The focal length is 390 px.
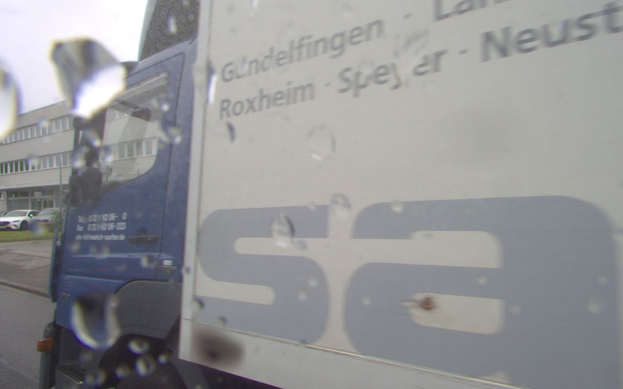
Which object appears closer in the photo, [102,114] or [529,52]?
[529,52]

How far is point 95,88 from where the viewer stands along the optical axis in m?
2.32

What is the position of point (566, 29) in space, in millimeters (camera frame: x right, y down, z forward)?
(803, -500, 1233)

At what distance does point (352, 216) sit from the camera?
157cm

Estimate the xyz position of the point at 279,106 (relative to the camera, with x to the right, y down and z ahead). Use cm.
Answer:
(-12, -30, 139)

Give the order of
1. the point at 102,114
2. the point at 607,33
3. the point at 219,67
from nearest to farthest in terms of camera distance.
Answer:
the point at 607,33, the point at 219,67, the point at 102,114

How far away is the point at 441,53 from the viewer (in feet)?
3.86

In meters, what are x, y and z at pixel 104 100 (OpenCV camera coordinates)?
(-1.24, -0.54, 2.35)

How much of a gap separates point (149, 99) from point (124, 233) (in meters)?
0.97

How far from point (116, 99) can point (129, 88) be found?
0.24 metres

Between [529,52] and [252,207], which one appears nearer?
[529,52]

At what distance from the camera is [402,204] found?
3.84ft

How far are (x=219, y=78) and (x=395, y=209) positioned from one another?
806mm

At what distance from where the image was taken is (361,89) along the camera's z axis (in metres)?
1.33

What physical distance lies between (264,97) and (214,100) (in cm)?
26

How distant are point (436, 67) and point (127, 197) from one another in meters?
1.82

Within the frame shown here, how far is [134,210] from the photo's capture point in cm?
219

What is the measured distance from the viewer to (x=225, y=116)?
164cm

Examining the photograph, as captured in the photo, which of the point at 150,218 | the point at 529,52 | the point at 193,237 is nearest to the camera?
the point at 529,52

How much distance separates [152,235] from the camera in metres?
2.02

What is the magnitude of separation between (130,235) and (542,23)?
207cm

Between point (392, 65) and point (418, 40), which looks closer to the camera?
point (418, 40)

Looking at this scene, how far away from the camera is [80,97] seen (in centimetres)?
241
